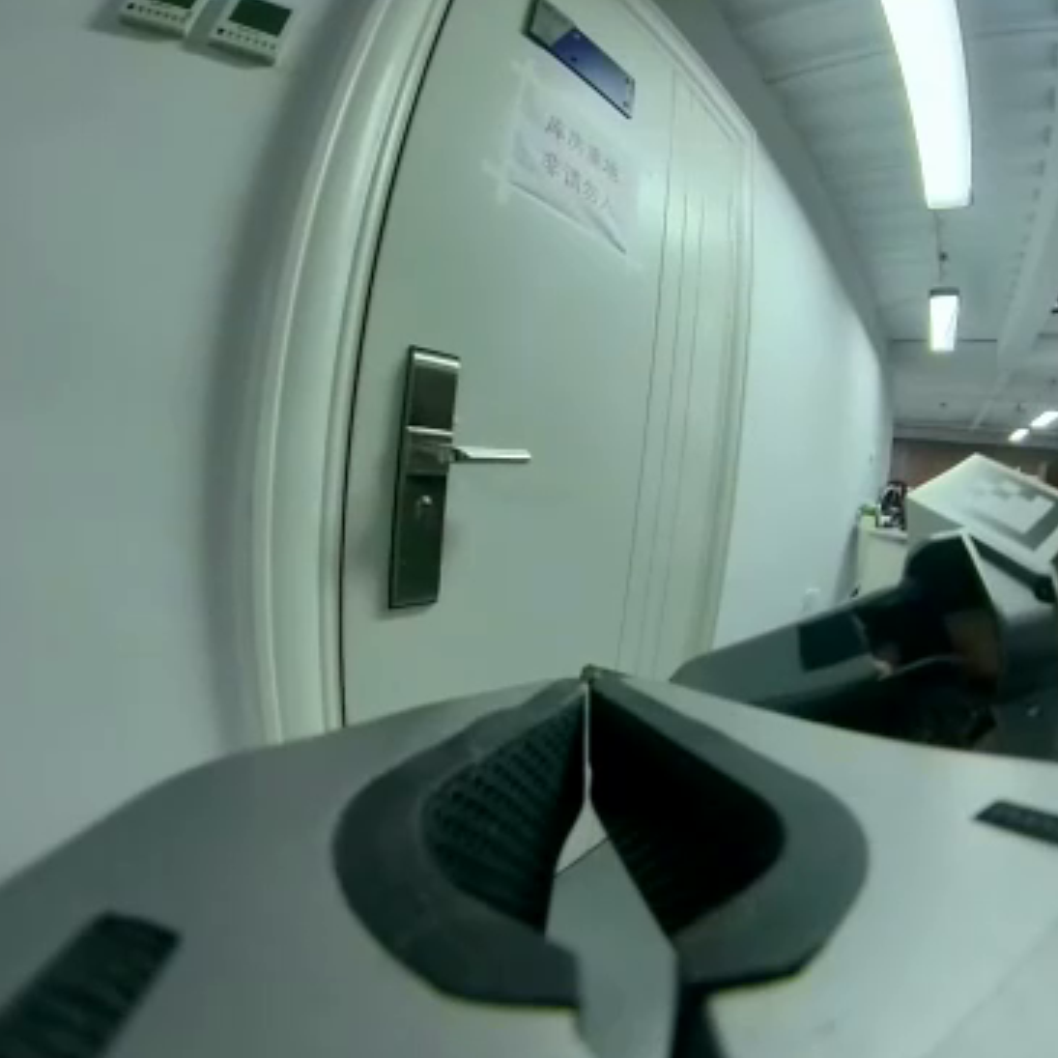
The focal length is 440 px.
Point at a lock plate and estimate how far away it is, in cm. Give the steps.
Pixel: (421, 479)
Endpoints: (410, 606), (434, 352)
Apparent size = sqrt((434 - 410)**2 + (606 - 352)**2) = 255 px
True size ~ 32.5 cm
Distance from the camera = focal length * true size / apparent size = 440 * 32.5 / 255 = 56.1 cm
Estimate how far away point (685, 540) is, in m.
1.02
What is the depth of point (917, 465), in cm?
386.7
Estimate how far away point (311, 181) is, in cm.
36.7
